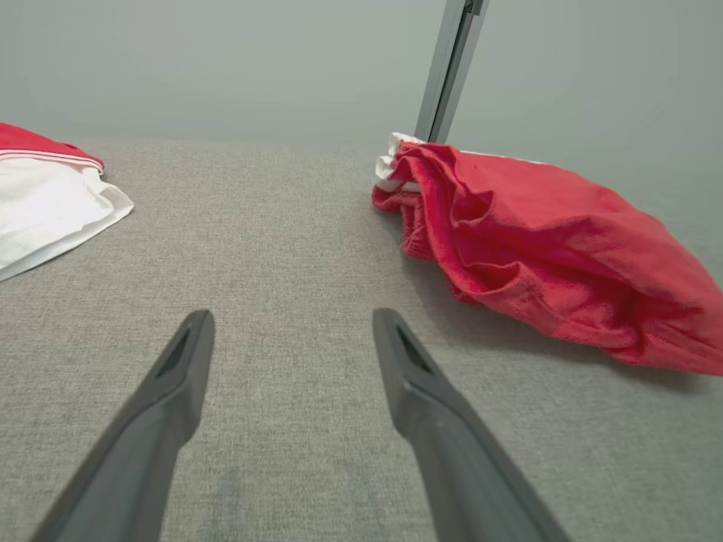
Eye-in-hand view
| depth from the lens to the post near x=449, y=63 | 0.649 m |
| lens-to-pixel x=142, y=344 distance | 0.171 m |
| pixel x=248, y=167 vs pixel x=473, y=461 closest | Pixel x=473, y=461 |
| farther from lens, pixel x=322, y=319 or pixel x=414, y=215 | Pixel x=414, y=215 |
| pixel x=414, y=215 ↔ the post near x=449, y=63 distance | 0.510 m |
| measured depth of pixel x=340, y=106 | 0.642 m |
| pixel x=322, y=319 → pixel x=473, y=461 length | 0.139 m |
